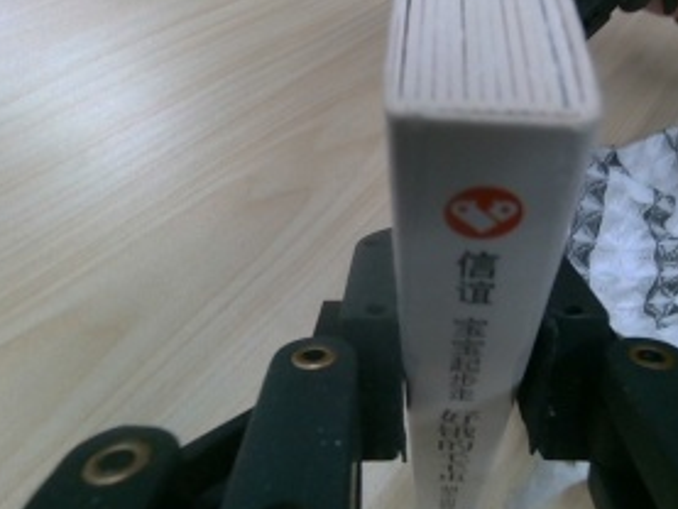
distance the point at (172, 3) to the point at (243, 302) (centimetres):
20
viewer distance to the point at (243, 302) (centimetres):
18
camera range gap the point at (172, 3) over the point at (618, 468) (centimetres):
23
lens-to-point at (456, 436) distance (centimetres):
9
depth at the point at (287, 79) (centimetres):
25
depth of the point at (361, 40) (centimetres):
27
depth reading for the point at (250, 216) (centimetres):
20
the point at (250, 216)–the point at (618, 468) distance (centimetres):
16
